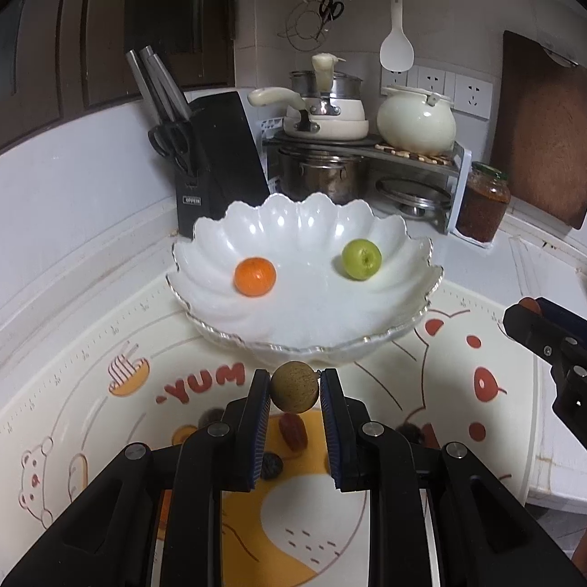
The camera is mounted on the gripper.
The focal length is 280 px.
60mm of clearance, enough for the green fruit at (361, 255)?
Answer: yep
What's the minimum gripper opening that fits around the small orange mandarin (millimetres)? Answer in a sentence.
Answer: I'd estimate 46mm.
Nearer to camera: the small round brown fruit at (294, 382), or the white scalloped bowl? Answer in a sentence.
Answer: The closer one is the small round brown fruit.
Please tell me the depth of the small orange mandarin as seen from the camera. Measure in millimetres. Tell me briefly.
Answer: 293mm, roughly.
